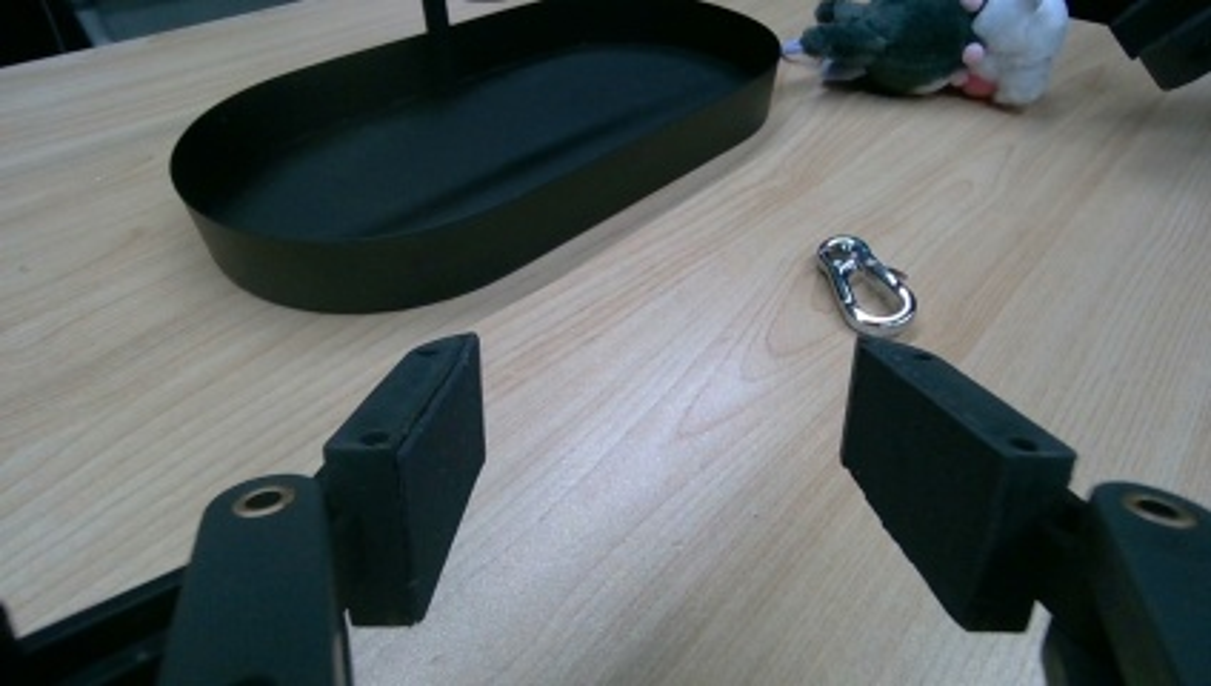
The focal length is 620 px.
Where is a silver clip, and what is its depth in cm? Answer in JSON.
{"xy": [846, 258], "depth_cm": 22.5}
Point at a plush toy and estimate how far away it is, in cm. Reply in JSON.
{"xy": [906, 47], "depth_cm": 32.2}
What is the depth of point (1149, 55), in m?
0.293
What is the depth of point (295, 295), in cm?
21.0
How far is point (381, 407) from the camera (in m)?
0.077
